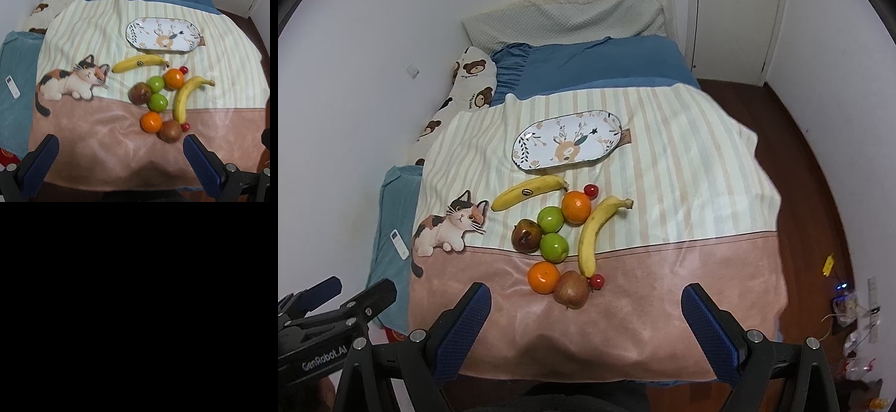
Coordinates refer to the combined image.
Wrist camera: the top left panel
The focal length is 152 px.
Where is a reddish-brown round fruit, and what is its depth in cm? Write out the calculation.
Position in the image: (170, 130)
Edges: (166, 142), (175, 120)
Size in pixels = sqrt((175 - 166)**2 + (142 - 120)**2) = 24 px
Real size ~ 6.7 cm
Distance = focal length * real size / size in pixels = 152 * 6.7 / 24 = 42.4 cm
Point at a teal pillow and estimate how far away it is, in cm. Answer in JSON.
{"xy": [3, 108], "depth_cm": 70.3}
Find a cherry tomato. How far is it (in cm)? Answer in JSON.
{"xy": [185, 126], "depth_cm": 41.9}
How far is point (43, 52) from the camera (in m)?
0.581
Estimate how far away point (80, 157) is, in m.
0.404
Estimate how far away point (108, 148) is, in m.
0.412
